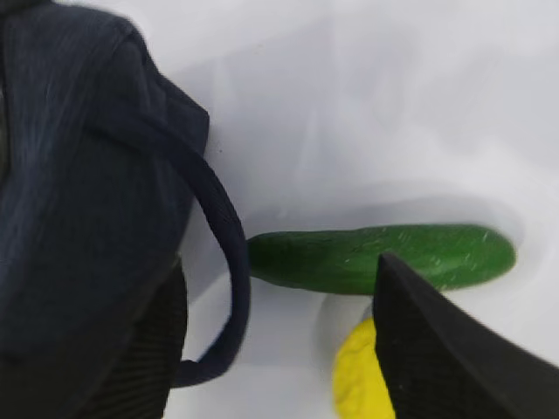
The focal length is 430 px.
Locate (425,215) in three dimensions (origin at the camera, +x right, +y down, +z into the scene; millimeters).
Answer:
(95, 14, 284)

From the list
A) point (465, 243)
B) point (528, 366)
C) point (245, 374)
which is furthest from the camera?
point (245, 374)

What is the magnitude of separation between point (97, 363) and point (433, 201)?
0.829 feet

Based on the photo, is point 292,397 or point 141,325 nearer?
point 141,325

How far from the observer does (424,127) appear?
0.994 feet

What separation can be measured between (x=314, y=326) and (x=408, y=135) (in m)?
0.148

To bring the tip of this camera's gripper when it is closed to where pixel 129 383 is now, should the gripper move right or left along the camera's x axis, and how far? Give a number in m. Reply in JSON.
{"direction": "left", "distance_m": 0.026}

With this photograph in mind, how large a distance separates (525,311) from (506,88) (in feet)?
0.483

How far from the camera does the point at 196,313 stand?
0.316 meters

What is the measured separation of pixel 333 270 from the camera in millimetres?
250

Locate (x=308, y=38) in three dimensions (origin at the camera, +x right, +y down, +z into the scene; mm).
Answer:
(23, -129, 359)

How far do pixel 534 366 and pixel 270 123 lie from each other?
11.49 inches

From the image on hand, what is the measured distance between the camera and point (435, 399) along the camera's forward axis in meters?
0.078

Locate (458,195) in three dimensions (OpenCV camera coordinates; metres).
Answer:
(0.115, 0.002, 0.281)

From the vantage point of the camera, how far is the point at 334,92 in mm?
335

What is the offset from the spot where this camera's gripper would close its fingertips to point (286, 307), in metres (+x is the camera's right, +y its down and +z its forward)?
(0.004, 0.053, 0.174)

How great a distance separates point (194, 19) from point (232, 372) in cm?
31.1

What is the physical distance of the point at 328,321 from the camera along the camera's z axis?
282 millimetres

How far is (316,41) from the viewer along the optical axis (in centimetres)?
35.5

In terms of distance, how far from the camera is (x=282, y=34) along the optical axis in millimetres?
368

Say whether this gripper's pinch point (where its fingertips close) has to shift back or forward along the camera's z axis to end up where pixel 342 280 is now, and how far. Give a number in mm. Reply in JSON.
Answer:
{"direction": "forward", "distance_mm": 127}

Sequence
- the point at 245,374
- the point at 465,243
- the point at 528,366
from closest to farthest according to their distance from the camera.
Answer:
the point at 528,366 < the point at 465,243 < the point at 245,374

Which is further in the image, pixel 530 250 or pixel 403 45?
pixel 403 45

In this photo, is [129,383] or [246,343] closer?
[129,383]

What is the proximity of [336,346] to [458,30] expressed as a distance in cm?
24.2

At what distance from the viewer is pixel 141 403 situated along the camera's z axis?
86 millimetres

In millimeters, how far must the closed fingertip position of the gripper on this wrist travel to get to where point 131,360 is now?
50
